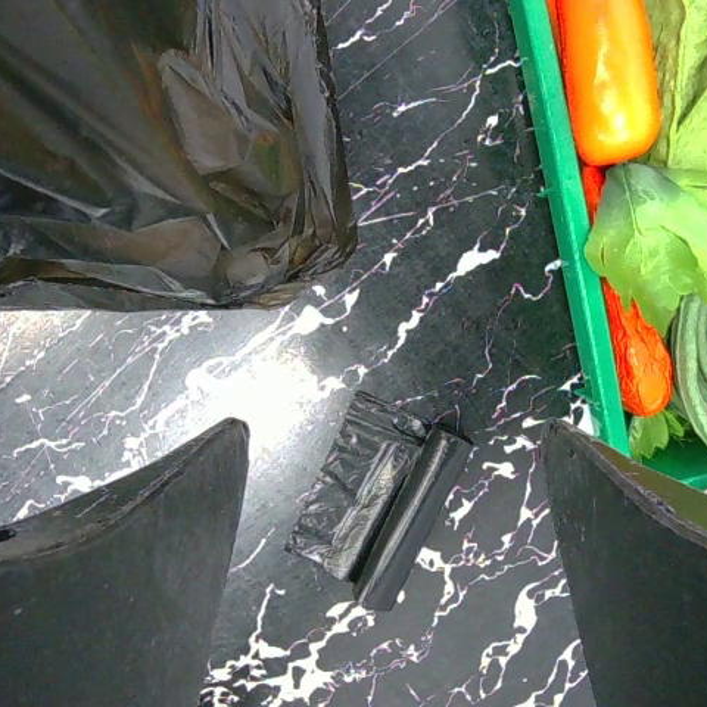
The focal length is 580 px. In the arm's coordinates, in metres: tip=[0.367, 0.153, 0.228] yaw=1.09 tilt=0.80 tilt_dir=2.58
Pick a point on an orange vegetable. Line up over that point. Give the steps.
Orange vegetable: at (601, 36)
Going straight down, the gripper lands at: (371, 365)
Error right in the image ~ 0.111 m
Error up in the image ~ 0.166 m
Image right, in the arm's axes = (cos(yaw), sin(yaw)) = (cos(1.09), sin(1.09)) = (0.462, 0.887)
Image up, in the arm's axes = (-sin(yaw), cos(yaw)) = (-0.887, 0.462)
Move = error right * image right + error up * image up = 0.111 * (0.462, 0.887) + 0.166 * (-0.887, 0.462) = (-0.096, 0.175) m
Goal = tip + move = (0.367, 0.153) + (-0.096, 0.175) = (0.271, 0.328) m
Distance to move = sqrt((-0.096)**2 + 0.175**2) = 0.200 m
Lined up already (within 0.02 m)? 0.200 >= 0.02, so no
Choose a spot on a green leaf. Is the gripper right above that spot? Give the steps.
Green leaf: at (670, 236)
Going straight down, the gripper lands at: (371, 365)
Error right in the image ~ 0.156 m
Error up in the image ~ 0.072 m
Image right, in the arm's axes = (cos(yaw), sin(yaw)) = (cos(1.09), sin(1.09)) = (0.462, 0.887)
Image up, in the arm's axes = (-sin(yaw), cos(yaw)) = (-0.887, 0.462)
Move = error right * image right + error up * image up = 0.156 * (0.462, 0.887) + 0.072 * (-0.887, 0.462) = (0.008, 0.172) m
Goal = tip + move = (0.367, 0.153) + (0.008, 0.172) = (0.375, 0.325) m
Distance to move = sqrt(0.008**2 + 0.172**2) = 0.172 m
Lined up (within 0.02 m)? 0.172 >= 0.02, so no
